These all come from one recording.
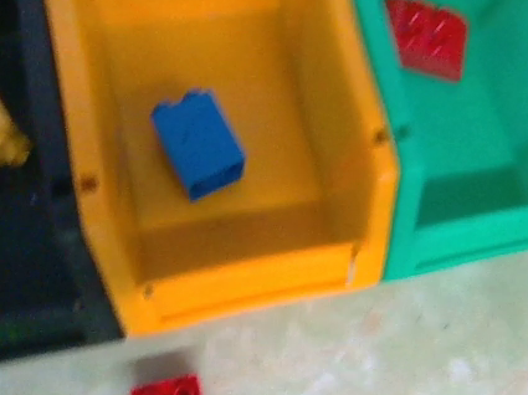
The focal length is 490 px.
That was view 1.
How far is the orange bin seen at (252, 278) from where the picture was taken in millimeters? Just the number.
216
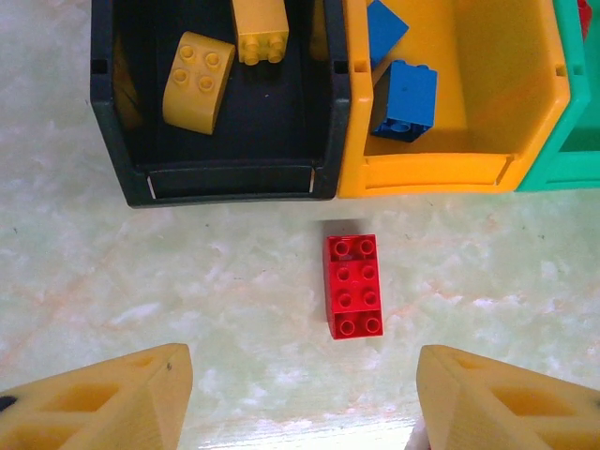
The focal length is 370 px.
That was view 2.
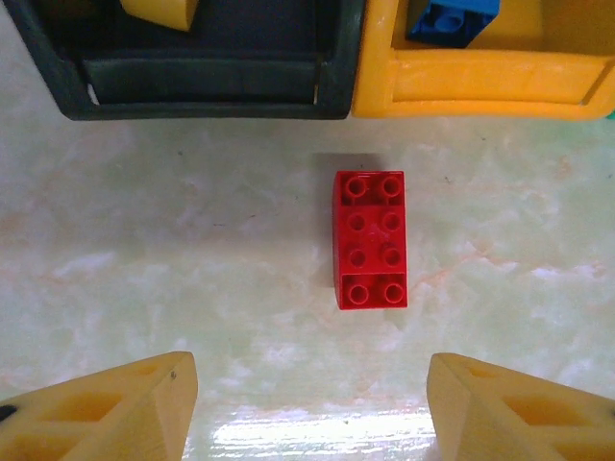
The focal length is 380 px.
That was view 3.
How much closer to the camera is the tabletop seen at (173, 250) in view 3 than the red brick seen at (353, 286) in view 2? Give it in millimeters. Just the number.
44
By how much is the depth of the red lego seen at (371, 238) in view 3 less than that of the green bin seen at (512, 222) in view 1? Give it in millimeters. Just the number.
68
